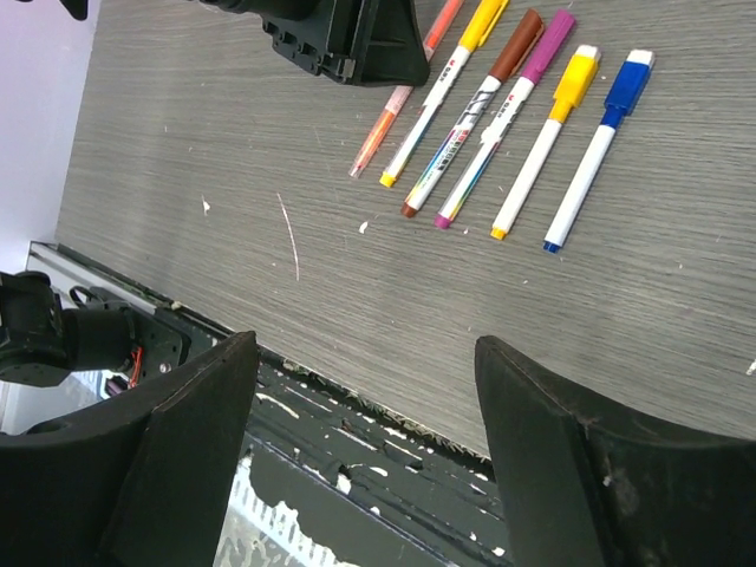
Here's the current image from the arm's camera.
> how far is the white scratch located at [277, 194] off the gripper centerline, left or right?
Left 7.7 cm.
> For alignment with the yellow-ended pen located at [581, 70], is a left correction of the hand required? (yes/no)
No.
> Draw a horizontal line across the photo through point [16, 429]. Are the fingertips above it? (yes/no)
Yes.
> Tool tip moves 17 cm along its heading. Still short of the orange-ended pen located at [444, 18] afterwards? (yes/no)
Yes.
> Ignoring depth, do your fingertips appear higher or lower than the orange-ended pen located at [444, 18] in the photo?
Lower.
